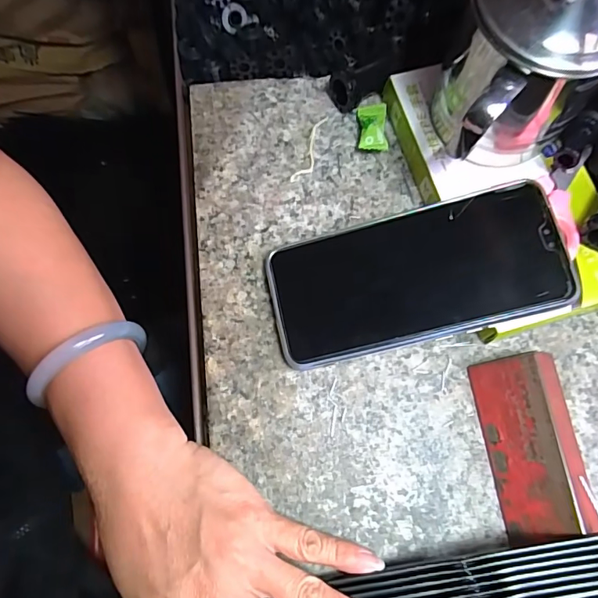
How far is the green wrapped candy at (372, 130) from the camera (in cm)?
29.9
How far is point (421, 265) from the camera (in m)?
0.254
